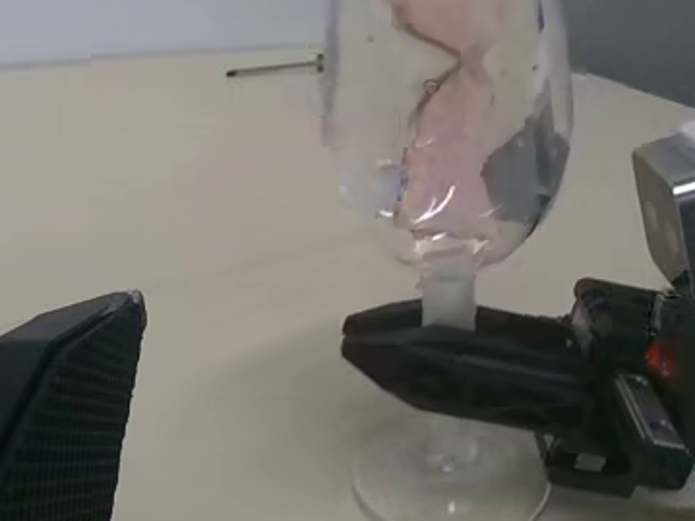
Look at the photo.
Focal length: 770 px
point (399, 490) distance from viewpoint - 10.2 inches
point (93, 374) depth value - 3.3 inches
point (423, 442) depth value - 11.1 inches
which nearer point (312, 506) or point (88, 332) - Point (88, 332)
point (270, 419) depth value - 11.3 inches
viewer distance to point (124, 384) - 3.8 inches
